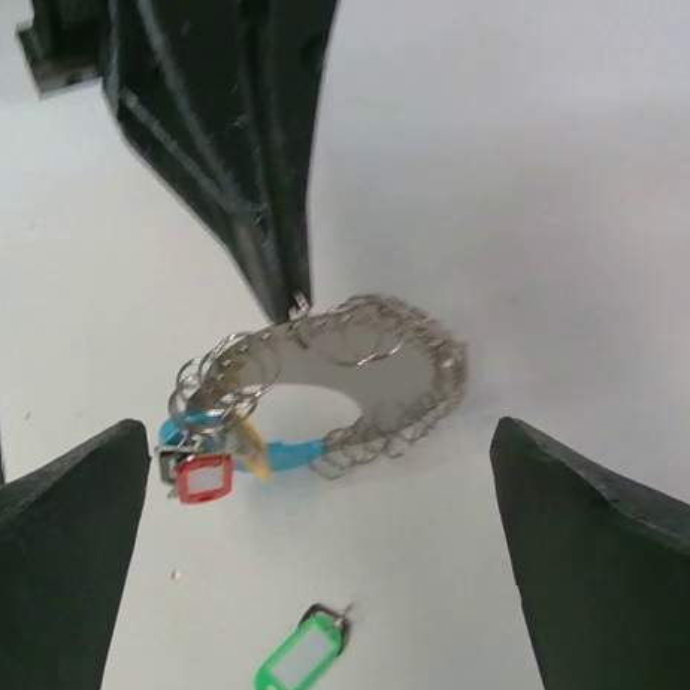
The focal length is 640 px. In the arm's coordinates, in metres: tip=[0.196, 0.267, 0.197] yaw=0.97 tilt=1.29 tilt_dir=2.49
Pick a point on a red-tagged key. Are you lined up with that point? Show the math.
Red-tagged key: pixel (205, 478)
Where the gripper would land if it went straight down: (264, 536)
Offset right in the picture ~ -0.028 m
Offset up in the picture ~ 0.010 m
Picture right, in the arm's axes = (cos(yaw), sin(yaw)) = (cos(0.97), sin(0.97)) = (0.565, 0.825)
Picture up, in the arm's axes = (-sin(yaw), cos(yaw)) = (-0.825, 0.565)
Move = offset right * picture right + offset up * picture up = -0.028 * (0.565, 0.825) + 0.010 * (-0.825, 0.565) = (-0.024, -0.017) m
Target = tip + move = (0.196, 0.267) + (-0.024, -0.017) = (0.172, 0.250) m
Length of the move = sqrt((-0.024)**2 + (-0.017)**2) = 0.029 m
Lined up (within 0.02 m)? 0.029 >= 0.02, so no
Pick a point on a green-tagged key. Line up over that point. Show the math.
Green-tagged key: pixel (300, 659)
Where the gripper would land if it went straight down: (264, 536)
Offset right in the picture ~ 0.019 m
Offset up in the picture ~ -0.057 m
Picture right, in the arm's axes = (cos(yaw), sin(yaw)) = (cos(0.97), sin(0.97)) = (0.565, 0.825)
Picture up, in the arm's axes = (-sin(yaw), cos(yaw)) = (-0.825, 0.565)
Move = offset right * picture right + offset up * picture up = 0.019 * (0.565, 0.825) + (-0.057) * (-0.825, 0.565) = (0.058, -0.017) m
Target = tip + move = (0.196, 0.267) + (0.058, -0.017) = (0.254, 0.250) m
Length of the move = sqrt(0.058**2 + (-0.017)**2) = 0.060 m
Lined up to begin with (within 0.02 m)? 0.060 >= 0.02, so no
